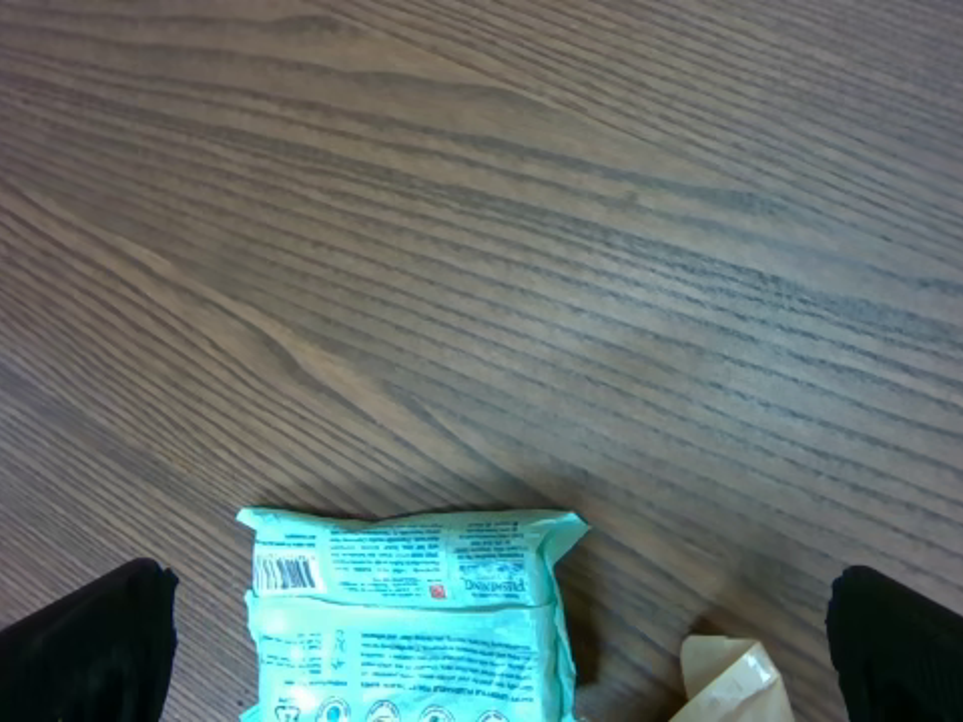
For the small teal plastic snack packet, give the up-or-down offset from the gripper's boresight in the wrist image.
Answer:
Down: 91 millimeters
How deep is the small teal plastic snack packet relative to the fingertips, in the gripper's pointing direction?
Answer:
87 millimeters
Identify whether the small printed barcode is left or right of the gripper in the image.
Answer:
Left
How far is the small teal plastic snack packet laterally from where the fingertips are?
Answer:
Left: 37 millimeters
